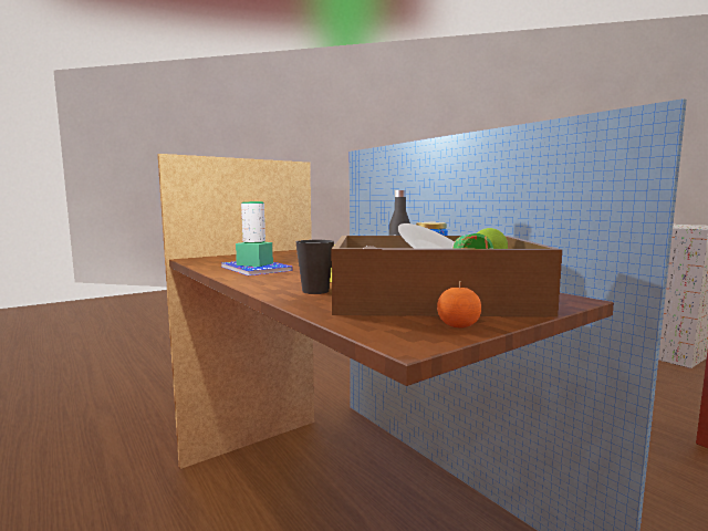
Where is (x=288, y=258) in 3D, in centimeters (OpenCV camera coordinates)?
(-23.6, -2.6, 154.2)

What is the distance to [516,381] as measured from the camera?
1.34 m

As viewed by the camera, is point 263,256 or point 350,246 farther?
point 263,256

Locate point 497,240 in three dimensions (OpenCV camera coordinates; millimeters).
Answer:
(297, -52, 893)

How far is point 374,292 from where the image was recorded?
0.77 m

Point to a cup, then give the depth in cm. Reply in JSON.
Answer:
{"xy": [314, 264], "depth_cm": 93.2}

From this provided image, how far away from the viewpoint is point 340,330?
0.69 metres

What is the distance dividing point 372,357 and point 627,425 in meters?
0.87

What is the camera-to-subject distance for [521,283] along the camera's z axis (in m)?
0.76

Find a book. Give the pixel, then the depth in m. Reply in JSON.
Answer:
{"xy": [257, 269], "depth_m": 1.212}

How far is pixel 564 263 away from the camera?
1179mm

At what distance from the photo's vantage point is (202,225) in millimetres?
1572

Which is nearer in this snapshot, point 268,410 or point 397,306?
point 397,306

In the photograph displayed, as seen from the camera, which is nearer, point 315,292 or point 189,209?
point 315,292

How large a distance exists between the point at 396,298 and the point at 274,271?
55.9cm

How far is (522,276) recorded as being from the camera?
0.75 m

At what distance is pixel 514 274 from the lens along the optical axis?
75.3 cm

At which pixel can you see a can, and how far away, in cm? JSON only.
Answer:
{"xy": [253, 221], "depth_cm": 125.4}

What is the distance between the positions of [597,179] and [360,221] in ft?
3.33

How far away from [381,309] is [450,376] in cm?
90.2
